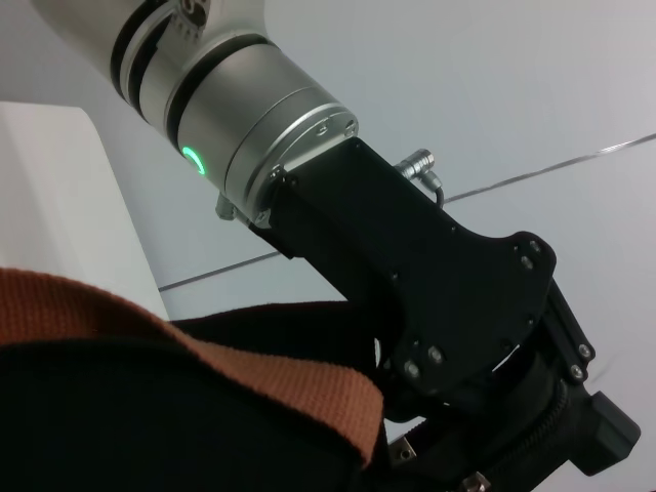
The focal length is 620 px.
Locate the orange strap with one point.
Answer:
[269,378]

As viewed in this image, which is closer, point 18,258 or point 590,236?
point 18,258

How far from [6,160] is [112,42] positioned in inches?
9.48

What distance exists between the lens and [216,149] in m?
0.20

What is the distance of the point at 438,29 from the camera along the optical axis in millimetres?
628

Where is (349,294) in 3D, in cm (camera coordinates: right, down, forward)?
(0.5, 1.6, 20.6)

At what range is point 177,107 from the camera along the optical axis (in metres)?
0.21

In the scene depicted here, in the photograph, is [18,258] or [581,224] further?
[581,224]

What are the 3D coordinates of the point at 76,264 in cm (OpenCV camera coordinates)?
(-19.0, 1.3, 46.0)

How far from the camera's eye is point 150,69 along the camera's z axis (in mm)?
209

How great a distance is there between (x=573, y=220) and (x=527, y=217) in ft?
0.16

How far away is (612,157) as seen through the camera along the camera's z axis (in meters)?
0.64

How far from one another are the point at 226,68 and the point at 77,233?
1.058ft

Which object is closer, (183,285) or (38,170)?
(38,170)

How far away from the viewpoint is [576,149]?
25.23 inches

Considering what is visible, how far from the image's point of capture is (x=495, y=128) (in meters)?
0.64

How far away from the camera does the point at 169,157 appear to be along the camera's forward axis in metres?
0.64

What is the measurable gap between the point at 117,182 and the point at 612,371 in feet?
1.83
